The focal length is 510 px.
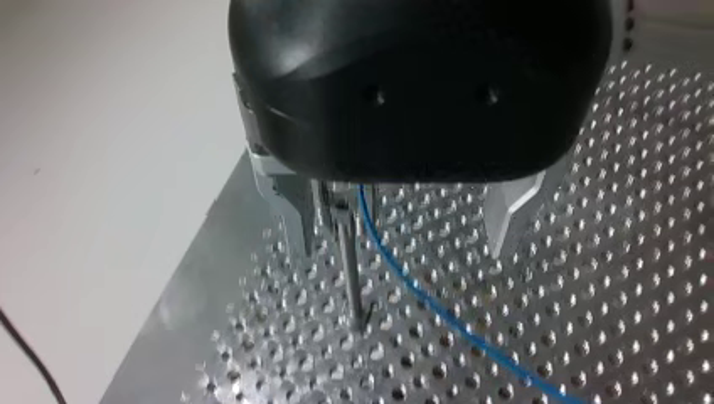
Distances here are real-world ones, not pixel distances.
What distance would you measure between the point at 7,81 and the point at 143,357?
1.561 meters

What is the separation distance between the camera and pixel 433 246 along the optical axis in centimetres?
35.6

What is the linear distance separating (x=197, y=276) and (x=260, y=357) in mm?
74

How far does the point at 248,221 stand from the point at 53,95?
1.401 metres

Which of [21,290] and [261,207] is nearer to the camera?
[261,207]

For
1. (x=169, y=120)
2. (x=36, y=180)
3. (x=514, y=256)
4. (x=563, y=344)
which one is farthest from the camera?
(x=169, y=120)

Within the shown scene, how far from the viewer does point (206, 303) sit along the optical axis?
0.339 m

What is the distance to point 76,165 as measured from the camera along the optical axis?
132.1 cm

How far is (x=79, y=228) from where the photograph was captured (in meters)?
1.214

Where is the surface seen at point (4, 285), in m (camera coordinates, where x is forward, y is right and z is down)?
(1.137, -0.796, 0.150)

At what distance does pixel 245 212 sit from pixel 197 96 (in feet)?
3.952

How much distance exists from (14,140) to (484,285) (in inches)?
57.23

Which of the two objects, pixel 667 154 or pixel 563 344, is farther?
pixel 667 154

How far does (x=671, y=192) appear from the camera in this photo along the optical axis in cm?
37.4

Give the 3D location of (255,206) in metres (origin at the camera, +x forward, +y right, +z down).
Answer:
(0.382, -0.080, -0.009)

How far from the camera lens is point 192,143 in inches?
54.24

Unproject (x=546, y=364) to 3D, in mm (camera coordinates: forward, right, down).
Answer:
(307, 110, 88)

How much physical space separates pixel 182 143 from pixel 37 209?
0.377m

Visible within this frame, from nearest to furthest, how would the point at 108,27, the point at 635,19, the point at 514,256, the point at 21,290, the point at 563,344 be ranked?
the point at 563,344, the point at 514,256, the point at 635,19, the point at 21,290, the point at 108,27

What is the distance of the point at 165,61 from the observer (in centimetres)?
154.3

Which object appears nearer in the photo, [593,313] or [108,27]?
[593,313]

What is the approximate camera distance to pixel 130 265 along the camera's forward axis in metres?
1.156

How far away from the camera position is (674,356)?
1.022 ft
